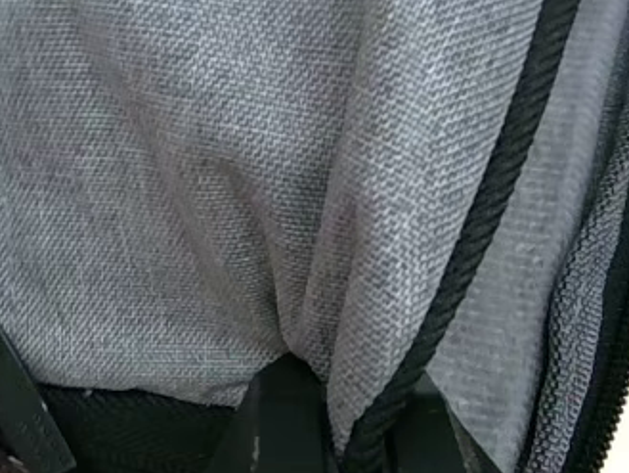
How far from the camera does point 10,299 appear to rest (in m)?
0.105

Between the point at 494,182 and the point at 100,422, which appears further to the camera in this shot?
the point at 100,422

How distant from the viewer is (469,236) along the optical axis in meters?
0.071

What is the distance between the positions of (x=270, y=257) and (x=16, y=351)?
4.1 cm

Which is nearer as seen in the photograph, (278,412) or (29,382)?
(278,412)

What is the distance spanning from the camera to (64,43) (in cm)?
9.5

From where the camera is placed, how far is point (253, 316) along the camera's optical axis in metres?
0.095

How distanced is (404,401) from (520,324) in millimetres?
26

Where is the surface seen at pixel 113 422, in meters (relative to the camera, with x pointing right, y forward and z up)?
(-0.028, 0.103, -0.026)

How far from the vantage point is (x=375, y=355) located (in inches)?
2.75

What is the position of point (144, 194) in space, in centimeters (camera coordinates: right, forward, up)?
(-2.2, 9.8, 0.5)

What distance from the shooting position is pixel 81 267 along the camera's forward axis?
103mm

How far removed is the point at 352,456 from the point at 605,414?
0.155ft

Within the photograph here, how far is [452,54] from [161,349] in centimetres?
5.5

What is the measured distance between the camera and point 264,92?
3.31 inches

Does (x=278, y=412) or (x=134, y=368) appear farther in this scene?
(x=134, y=368)

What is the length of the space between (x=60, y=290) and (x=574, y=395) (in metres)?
0.071

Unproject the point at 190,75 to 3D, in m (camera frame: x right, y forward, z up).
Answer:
(-0.014, 0.086, 0.018)

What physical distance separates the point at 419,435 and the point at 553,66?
3.8 cm

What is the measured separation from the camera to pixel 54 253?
10.4 centimetres

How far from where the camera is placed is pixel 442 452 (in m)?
0.068
